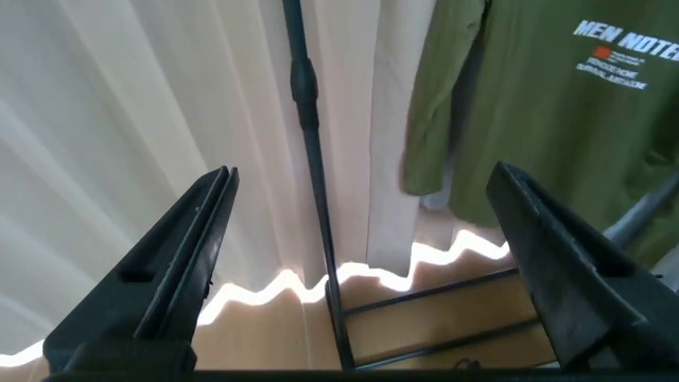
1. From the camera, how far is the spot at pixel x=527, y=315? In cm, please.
103.5
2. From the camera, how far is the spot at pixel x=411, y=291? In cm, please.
112.4
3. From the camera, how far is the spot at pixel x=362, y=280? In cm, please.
115.8
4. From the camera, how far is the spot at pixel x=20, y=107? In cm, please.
56.4
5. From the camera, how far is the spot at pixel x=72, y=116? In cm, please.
59.2
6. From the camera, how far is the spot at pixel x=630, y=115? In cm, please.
54.4
